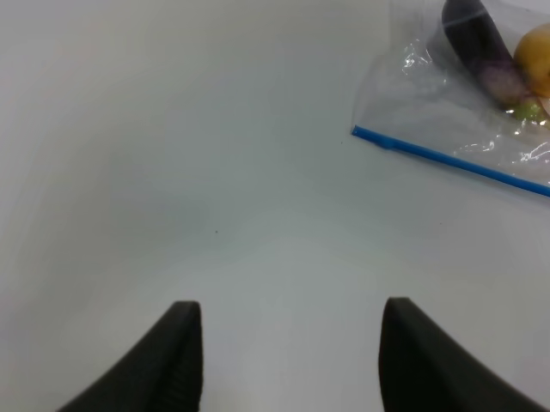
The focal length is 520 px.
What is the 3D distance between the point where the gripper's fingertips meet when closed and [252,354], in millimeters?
217

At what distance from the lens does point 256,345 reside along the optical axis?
33.4 cm

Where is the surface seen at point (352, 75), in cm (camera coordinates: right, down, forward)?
(7.1, -13.0, 50.9)

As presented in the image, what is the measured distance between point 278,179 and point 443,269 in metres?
0.143

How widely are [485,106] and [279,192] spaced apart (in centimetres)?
22.8

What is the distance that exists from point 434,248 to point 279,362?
5.82 inches

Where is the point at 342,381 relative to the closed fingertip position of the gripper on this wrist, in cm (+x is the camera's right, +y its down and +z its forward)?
(3.5, 7.7, 20.1)

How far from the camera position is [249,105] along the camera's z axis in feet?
1.547

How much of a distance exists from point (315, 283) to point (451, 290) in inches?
3.80

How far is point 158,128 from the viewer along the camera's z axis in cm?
44.5

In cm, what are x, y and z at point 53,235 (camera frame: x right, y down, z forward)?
(-16.0, 1.9, 37.3)

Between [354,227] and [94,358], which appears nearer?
[94,358]

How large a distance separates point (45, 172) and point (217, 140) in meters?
0.137

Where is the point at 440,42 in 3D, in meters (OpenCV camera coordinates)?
(0.170, -0.176, 0.555)

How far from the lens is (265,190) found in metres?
0.413

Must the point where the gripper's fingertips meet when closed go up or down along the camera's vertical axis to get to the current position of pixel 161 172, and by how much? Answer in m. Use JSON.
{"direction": "up", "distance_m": 0.059}

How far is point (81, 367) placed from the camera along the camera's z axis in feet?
1.041

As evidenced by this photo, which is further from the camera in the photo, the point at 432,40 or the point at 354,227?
the point at 432,40

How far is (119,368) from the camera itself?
0.297ft

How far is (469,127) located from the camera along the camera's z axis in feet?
1.570

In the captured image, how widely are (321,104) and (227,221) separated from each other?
159mm

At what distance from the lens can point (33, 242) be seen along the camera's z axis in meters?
0.368

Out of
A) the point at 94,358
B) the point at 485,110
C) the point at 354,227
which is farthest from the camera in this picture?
the point at 485,110

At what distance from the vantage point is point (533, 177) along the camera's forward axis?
449mm

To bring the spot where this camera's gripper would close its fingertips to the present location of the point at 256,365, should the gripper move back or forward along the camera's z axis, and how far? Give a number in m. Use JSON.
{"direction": "forward", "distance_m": 0.203}

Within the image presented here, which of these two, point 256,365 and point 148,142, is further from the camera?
point 148,142

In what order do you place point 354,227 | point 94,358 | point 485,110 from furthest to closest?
point 485,110
point 354,227
point 94,358
